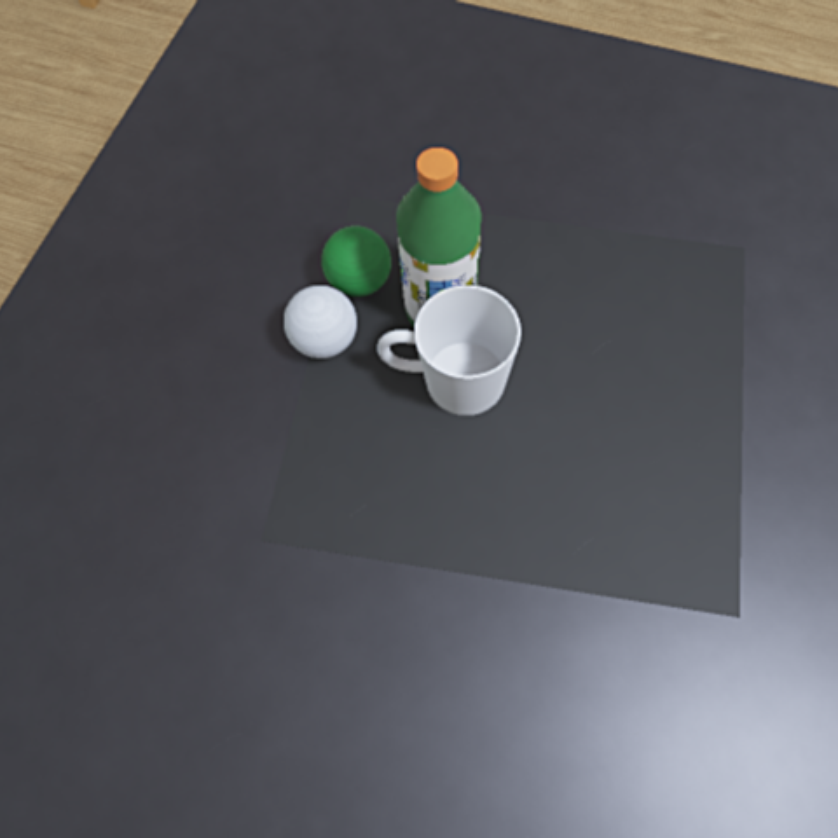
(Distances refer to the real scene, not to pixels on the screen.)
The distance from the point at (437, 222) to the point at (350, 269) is 5 inches.
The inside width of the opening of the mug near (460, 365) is 3 inches.
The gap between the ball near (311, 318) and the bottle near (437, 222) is 2 inches.
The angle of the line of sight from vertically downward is 23°.
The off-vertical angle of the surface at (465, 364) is 90°.
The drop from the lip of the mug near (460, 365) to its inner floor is 3 inches.
